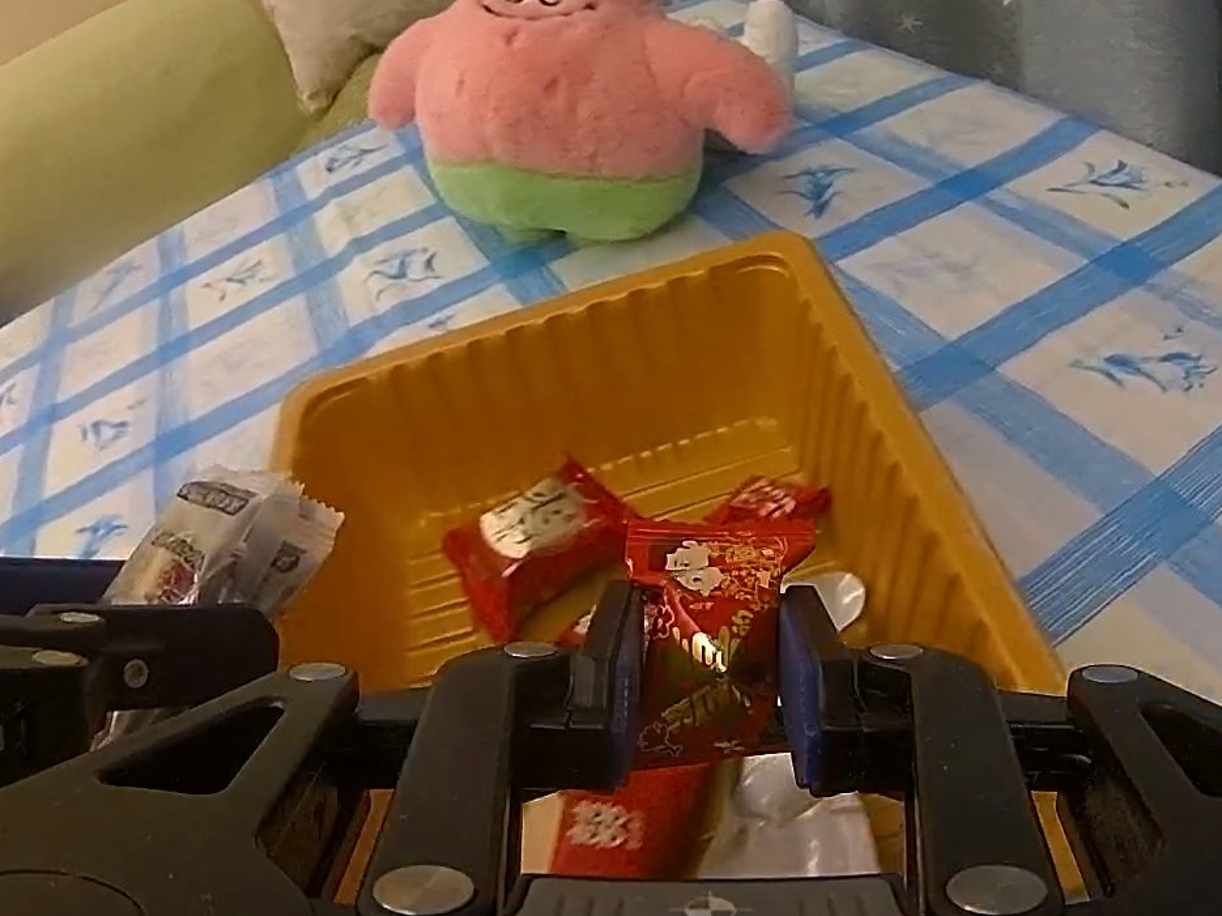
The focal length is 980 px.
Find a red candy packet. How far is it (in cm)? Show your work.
Position in the image: (511, 558)
Edges: (466, 595), (607, 488)
Size in the image = √((607 - 466)² + (595 - 488)²) = 177 px
True size ≈ 6.3 cm
Depth = focal length · true size / size in the image = 980 · 6.3 / 177 = 34.9 cm
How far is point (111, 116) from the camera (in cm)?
131.4
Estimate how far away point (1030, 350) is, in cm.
39.8
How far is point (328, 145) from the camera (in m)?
0.80
